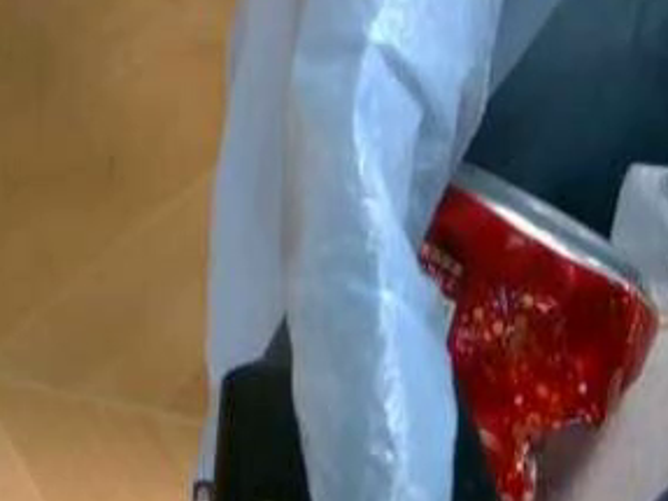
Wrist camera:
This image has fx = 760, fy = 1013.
Operator: hey which is further back, the point at (161, 64) or the point at (77, 464)
Robot: The point at (161, 64)
Operator: Which of the point at (61, 425) or the point at (201, 5) is the shorter distance from the camera?
Robot: The point at (61, 425)
Operator: Guess how far the point at (36, 150) is from the lens. Don't use digits.
Robot: Eight hundred fifty millimetres
Operator: Depth estimate for the point at (182, 175), please. Don't use digits.
Robot: Nine hundred fourteen millimetres
Operator: Can you estimate how far the point at (161, 64) is from the point at (182, 175)? Don't use digits.
Robot: One hundred fourteen millimetres
Operator: So how far away from us is the point at (70, 52) in this picture? Don't use digits.
Robot: Nine hundred millimetres
